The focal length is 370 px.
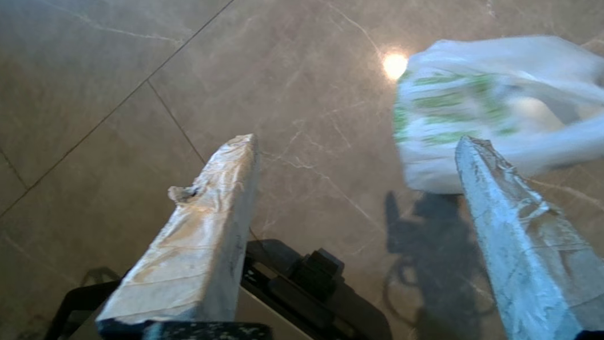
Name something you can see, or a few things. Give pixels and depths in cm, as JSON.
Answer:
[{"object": "trash bag", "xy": [476, 110], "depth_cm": 43.7}]

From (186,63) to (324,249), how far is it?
1.441 feet

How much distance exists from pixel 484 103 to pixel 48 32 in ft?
2.828

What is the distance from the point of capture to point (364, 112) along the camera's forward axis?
25.19 inches

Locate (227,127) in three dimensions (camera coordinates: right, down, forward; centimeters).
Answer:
(-14.0, -8.0, 71.5)

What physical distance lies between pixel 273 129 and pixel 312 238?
216 millimetres

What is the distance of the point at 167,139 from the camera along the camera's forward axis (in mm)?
754

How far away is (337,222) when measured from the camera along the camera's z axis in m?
0.676

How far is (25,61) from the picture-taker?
32.68 inches

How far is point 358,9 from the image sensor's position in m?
0.623

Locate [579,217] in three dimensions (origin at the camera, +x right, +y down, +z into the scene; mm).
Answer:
(446, 76, 560)

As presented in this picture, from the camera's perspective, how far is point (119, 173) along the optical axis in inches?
31.34

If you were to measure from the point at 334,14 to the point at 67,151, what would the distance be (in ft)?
2.078

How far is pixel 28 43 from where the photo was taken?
822 millimetres

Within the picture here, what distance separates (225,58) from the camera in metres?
0.700

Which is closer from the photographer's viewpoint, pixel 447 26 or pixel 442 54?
pixel 442 54

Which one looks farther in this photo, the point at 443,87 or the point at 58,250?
the point at 58,250
